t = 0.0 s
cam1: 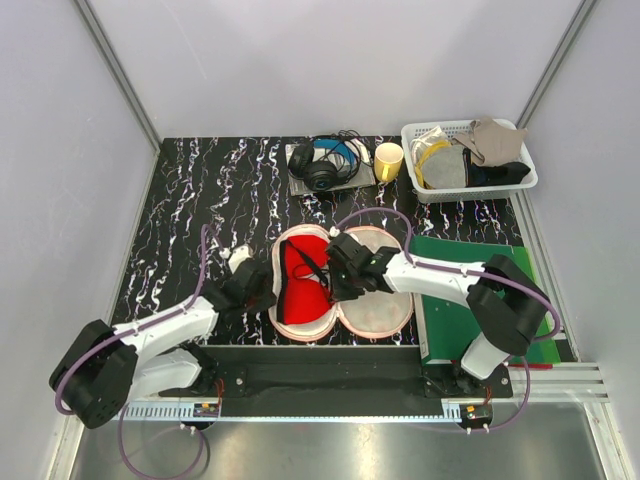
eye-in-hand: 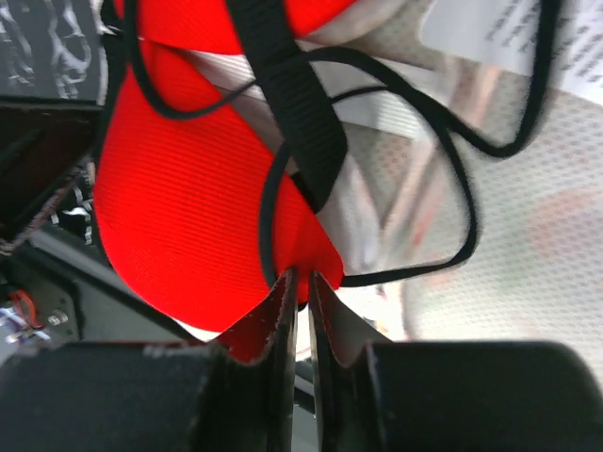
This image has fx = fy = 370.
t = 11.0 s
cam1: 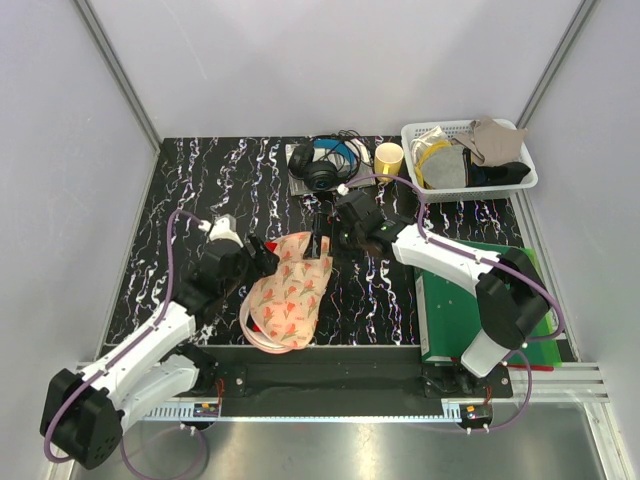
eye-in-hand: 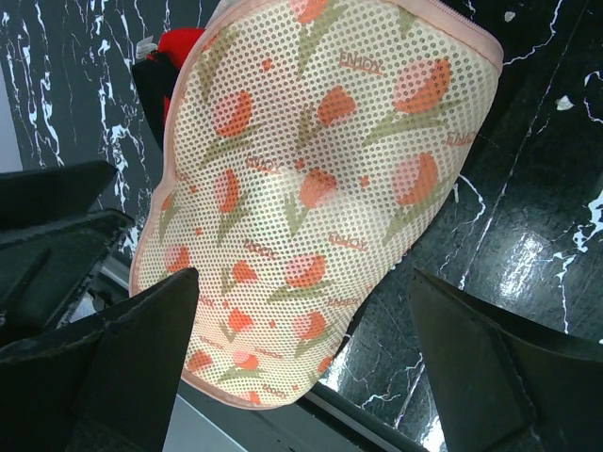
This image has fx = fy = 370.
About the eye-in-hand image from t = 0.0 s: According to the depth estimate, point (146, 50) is 6 inches from the camera.
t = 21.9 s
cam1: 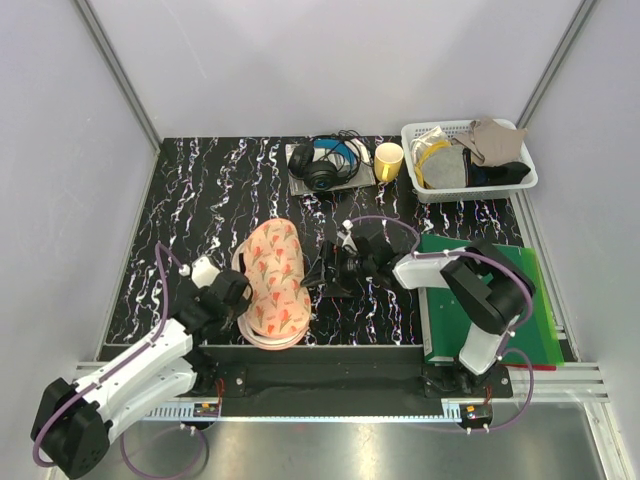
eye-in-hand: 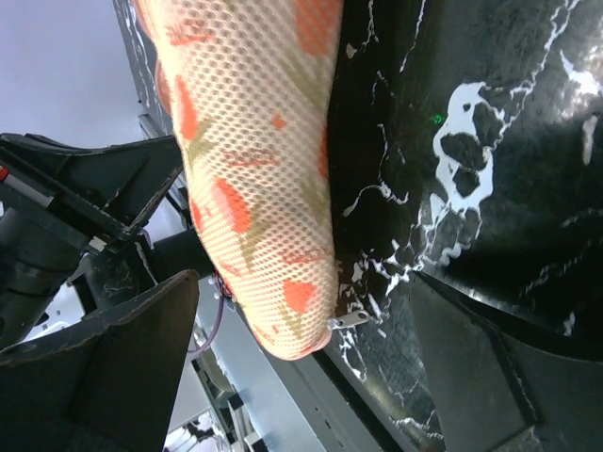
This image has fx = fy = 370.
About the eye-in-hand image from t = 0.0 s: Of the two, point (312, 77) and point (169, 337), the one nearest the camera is point (312, 77).
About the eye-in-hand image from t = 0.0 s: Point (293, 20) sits 5 inches from the camera.
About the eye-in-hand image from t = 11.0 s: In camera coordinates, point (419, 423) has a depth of 11 inches.
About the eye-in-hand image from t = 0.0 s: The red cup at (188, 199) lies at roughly 6 inches from the camera.
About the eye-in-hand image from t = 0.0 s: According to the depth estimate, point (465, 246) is 6 inches from the camera.
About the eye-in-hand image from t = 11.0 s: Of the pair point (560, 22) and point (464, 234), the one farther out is point (464, 234).
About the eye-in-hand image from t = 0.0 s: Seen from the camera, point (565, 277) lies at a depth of 6 inches.
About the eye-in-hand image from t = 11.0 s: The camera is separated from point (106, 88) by 14 inches.
